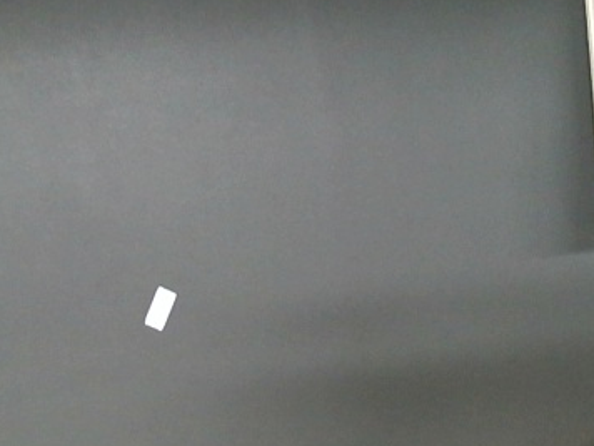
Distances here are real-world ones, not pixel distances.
How far do you reckon the point at (x=309, y=14) is from the point at (x=419, y=22)? Reply in plain English. Roughly 0.092 metres in a straight line.
Compute the norm of the vector from the point at (x=39, y=114) to the point at (x=207, y=306). Reply in plain English. Best guess: 0.222 metres.
Tell me how far into the scene the point at (x=207, y=306) sits, measured from the camera. Reply in plain English. It's roughly 0.565 metres from the lens.
How far away does the point at (x=25, y=221) sit from the point where this was shot? Reply in plain English. Roughly 0.544 metres from the viewpoint.
Let me know whether the point at (x=419, y=22) is farther from the camera than 0.4 metres. yes
How far into the scene is the point at (x=449, y=30), counting from the camera? Reply in plain English. The point at (x=449, y=30) sits about 0.564 metres away.
How far off is the point at (x=39, y=114) from whoever took this picture? Reply in plain English. Approximately 0.539 metres.
